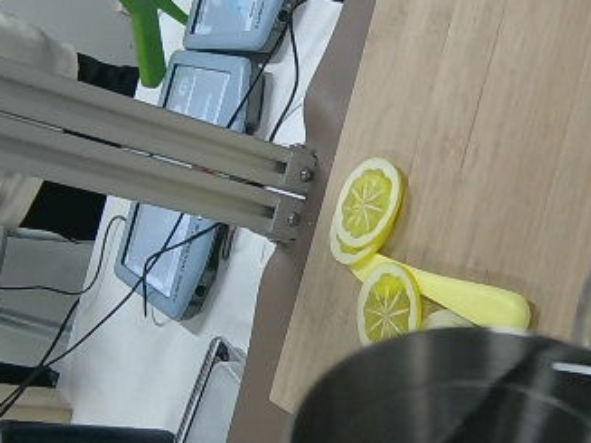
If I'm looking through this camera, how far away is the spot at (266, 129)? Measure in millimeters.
The depth is 907 millimeters.
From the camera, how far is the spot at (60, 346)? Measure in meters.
1.305 meters from the camera.
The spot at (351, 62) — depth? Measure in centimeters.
59.6 centimeters from the camera.
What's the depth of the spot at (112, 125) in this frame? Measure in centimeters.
About 53.5 centimeters from the camera.
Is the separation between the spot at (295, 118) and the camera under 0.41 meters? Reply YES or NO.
NO
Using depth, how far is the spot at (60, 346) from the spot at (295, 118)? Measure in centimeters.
Straight line: 63.5 centimeters.
